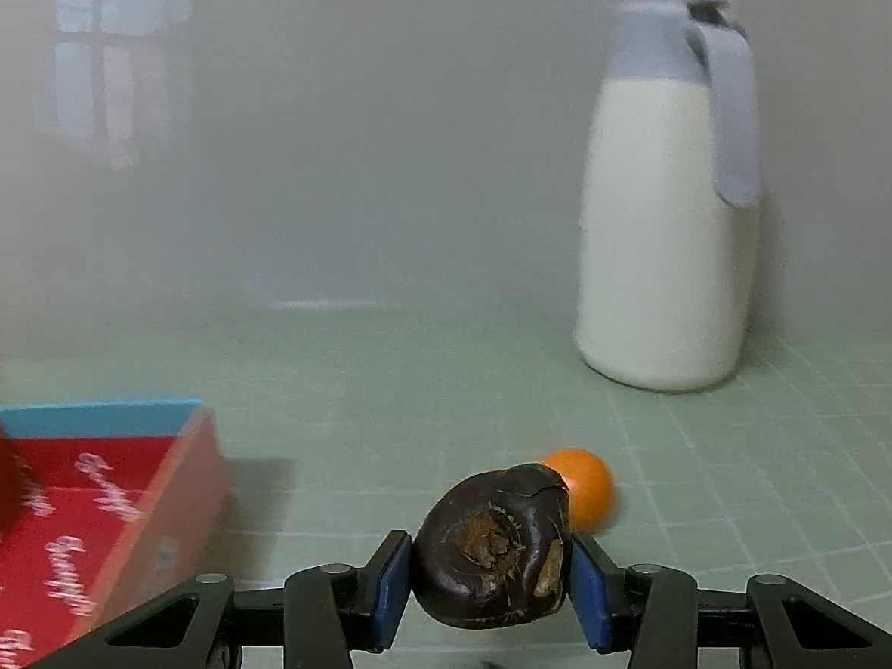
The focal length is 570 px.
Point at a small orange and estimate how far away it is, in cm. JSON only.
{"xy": [585, 474], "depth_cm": 25.2}
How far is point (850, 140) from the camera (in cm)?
40.2
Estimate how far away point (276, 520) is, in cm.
27.2
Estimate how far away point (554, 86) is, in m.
0.40
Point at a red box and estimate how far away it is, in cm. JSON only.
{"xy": [60, 515], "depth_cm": 25.3}
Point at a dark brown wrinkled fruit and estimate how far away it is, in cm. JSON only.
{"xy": [492, 549], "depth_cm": 12.9}
